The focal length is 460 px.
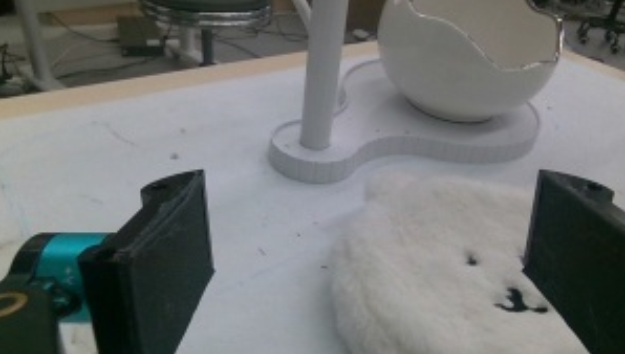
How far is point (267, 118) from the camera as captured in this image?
1.161ft

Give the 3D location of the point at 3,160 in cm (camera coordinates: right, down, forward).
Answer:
(-18.2, -1.0, 27.3)

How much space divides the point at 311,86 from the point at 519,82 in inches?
5.72

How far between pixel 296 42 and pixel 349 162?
2235 mm

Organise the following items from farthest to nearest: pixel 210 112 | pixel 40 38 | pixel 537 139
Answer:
pixel 40 38, pixel 537 139, pixel 210 112

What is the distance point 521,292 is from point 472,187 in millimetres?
67

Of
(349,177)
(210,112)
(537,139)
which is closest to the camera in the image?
(349,177)

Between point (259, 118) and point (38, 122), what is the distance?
149 millimetres

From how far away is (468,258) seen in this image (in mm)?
209

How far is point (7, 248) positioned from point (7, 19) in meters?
2.479

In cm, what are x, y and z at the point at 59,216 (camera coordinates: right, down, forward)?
(-13.0, 2.1, 23.9)

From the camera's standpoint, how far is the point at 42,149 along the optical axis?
0.942 ft

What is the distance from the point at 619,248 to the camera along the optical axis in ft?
0.248

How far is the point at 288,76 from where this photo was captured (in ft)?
1.396

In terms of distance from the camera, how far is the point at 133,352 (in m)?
0.071

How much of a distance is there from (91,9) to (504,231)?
2.459m

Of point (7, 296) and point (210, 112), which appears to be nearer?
point (7, 296)

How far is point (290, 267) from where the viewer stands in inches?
8.86

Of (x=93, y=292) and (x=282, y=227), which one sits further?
(x=282, y=227)

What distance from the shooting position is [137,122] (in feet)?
1.072

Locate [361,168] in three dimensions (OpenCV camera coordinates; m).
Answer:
(0.034, -0.006, 0.308)

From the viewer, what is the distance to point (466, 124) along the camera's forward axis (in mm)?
352

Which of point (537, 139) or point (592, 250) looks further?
point (537, 139)
